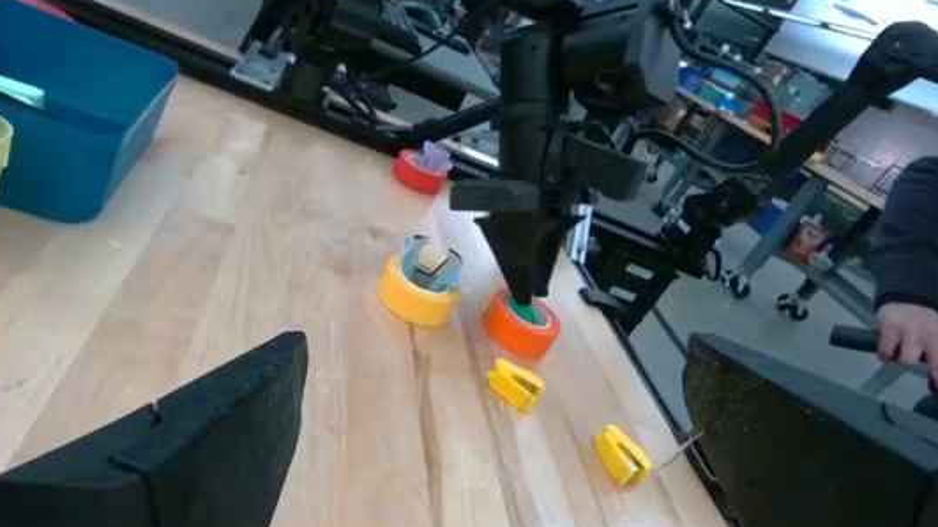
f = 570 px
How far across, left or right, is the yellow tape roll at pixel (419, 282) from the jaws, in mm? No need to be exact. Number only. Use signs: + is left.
25
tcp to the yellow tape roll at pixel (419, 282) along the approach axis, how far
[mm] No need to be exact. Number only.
308
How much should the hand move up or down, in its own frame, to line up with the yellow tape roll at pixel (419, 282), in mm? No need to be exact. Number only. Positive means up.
-117
